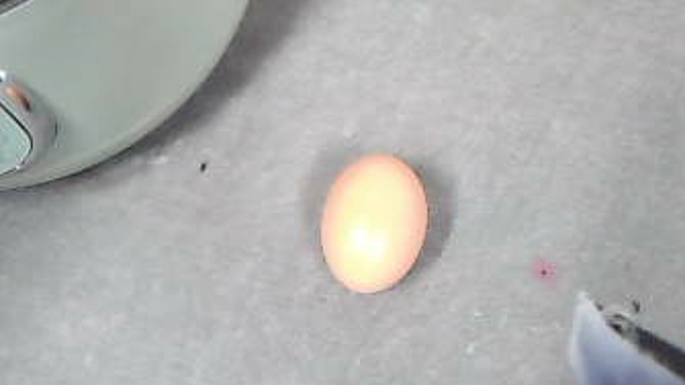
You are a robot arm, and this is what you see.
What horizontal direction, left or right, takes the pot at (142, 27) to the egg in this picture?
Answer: right
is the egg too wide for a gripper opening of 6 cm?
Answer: no
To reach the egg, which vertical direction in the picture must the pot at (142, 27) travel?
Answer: down
